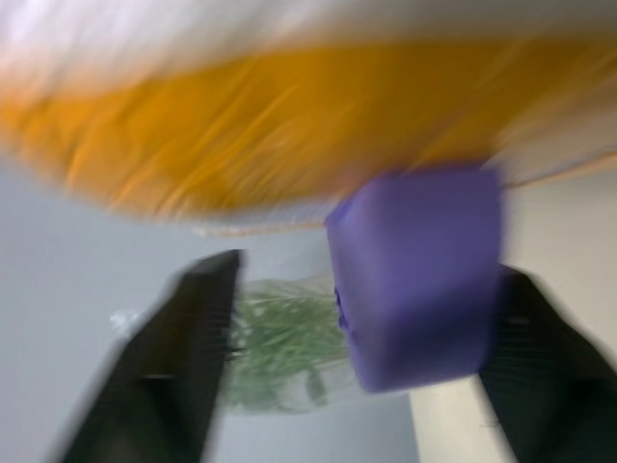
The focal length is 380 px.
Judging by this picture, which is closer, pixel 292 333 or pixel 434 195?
pixel 434 195

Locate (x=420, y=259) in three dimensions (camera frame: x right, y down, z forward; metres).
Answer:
(0.019, 0.005, 0.066)

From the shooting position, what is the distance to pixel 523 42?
0.05m

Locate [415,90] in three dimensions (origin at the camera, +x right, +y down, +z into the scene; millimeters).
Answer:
(15, -20, 53)

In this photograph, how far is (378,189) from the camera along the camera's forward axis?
6.7cm

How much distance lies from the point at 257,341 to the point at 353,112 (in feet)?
1.07

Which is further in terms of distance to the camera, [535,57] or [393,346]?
[393,346]

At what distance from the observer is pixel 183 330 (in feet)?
0.23

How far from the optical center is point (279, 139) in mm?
62

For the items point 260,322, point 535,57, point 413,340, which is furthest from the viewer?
point 260,322

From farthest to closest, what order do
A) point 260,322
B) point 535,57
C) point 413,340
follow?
point 260,322 → point 413,340 → point 535,57

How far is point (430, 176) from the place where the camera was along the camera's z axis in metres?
0.07

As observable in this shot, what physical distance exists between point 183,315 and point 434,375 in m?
0.05

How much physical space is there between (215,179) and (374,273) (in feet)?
0.11

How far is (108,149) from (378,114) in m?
0.04

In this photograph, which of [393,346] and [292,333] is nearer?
[393,346]

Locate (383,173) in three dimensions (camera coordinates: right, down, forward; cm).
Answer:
(1.3, -1.1, 6.8)

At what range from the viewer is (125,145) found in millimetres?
61

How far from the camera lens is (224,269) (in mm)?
89

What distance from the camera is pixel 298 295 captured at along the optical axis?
381 mm

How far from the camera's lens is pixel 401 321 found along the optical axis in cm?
6.9

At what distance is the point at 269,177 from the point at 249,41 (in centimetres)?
2.7

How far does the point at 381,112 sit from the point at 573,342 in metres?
0.05
